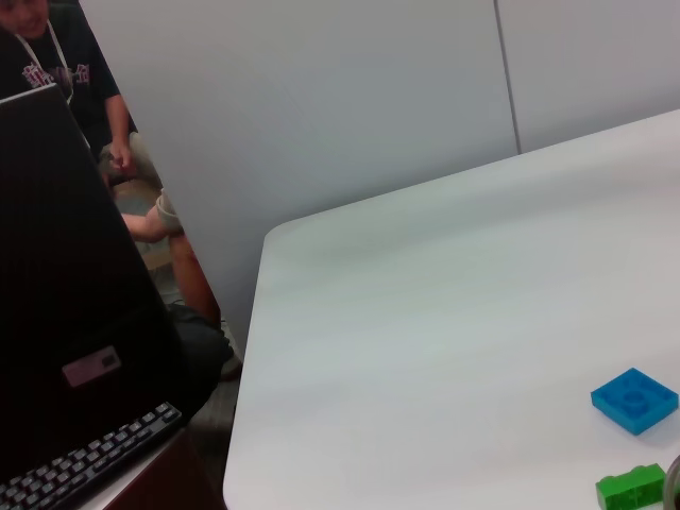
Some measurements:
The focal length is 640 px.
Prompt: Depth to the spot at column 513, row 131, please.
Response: Roughly 70.2cm.

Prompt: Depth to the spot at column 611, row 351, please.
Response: Roughly 40.4cm.

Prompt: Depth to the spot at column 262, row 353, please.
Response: Roughly 51.0cm.

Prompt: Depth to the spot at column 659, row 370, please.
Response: Roughly 38.0cm.

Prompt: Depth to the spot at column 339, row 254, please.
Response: Roughly 61.7cm.

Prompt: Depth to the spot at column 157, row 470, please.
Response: Roughly 75.2cm.

